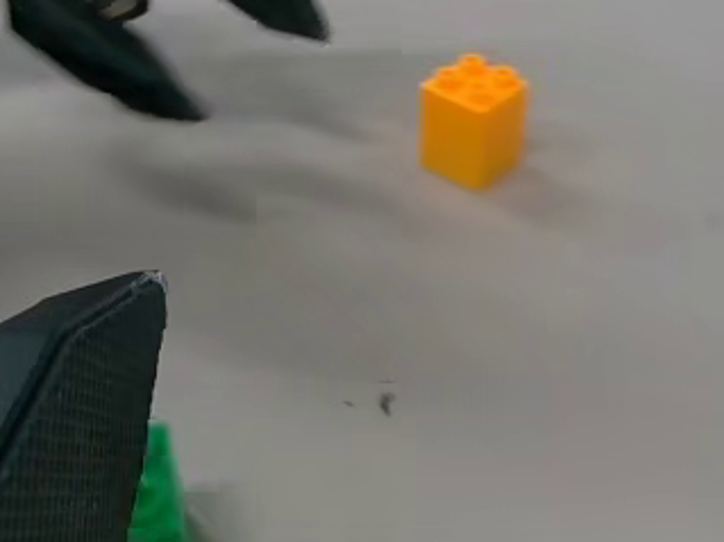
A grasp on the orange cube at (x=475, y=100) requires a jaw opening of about 4.0 centimetres.
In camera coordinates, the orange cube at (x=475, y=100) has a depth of 32.9 centimetres.
